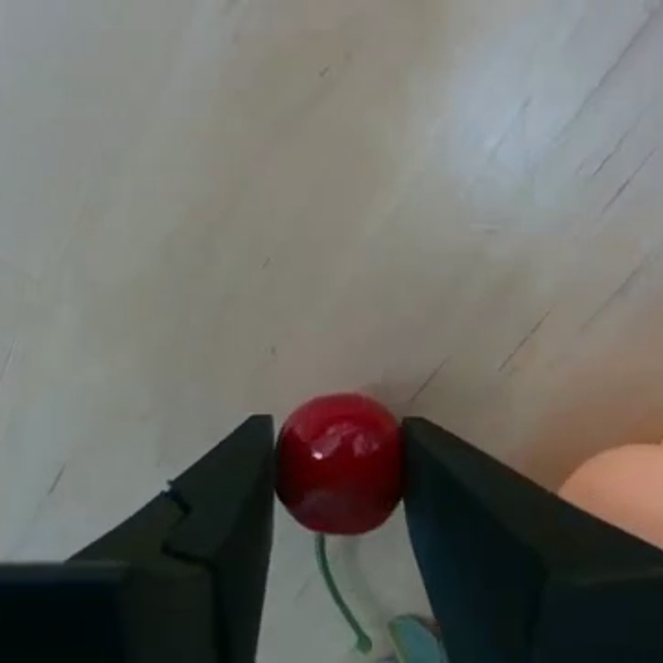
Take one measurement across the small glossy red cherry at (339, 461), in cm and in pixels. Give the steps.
Actual size ≈ 2.4 cm
Edge pixels: (339, 393), (339, 533)
Apparent size = 533 - 393 = 140 px
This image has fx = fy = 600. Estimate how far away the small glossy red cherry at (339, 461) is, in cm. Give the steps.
Distance = focal length × actual size / apparent size = 600 × 2.4 / 140 = 10.3 cm
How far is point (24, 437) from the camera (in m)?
0.124
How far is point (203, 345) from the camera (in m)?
0.115
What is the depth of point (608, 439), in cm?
11.4
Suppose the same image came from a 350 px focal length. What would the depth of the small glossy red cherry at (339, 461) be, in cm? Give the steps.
Distance = focal length × actual size / apparent size = 350 × 2.4 / 140 = 6.0 cm
